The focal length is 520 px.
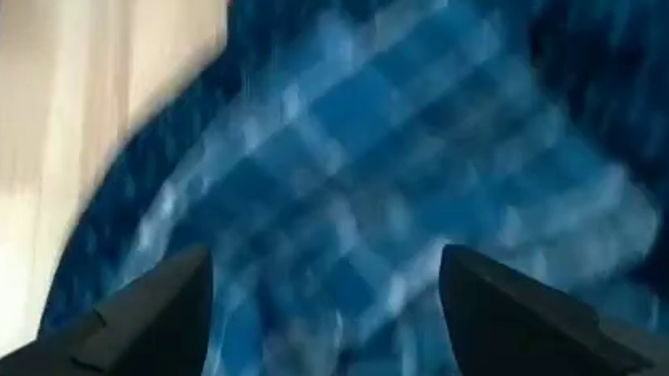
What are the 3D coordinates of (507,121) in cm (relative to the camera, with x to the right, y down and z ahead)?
(6.0, -2.3, 19.0)

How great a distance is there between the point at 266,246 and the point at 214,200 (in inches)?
1.13

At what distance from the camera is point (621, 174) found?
0.601 ft

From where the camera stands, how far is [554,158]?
188 millimetres

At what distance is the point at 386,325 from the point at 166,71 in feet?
0.552

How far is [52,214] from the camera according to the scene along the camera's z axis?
0.256 m

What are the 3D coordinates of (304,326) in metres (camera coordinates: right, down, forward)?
(-0.011, 0.050, 0.190)

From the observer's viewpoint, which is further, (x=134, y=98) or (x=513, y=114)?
(x=134, y=98)

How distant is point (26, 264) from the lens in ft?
0.830

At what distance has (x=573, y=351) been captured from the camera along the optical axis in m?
0.070

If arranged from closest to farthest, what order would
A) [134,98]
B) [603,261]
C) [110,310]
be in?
1. [110,310]
2. [603,261]
3. [134,98]

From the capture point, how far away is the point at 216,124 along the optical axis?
0.707ft

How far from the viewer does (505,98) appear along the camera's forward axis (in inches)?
7.44

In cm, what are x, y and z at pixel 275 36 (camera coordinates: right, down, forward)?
(-2.6, -6.6, 22.7)

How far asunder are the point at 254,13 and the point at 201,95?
4.6 centimetres

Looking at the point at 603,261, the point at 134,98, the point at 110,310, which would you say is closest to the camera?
the point at 110,310

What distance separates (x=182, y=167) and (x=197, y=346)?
0.139 meters

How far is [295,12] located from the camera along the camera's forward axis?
0.229 meters

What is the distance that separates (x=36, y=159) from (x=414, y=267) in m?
0.205

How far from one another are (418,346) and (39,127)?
0.222m

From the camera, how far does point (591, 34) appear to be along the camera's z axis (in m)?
0.188

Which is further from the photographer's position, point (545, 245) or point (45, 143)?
point (45, 143)
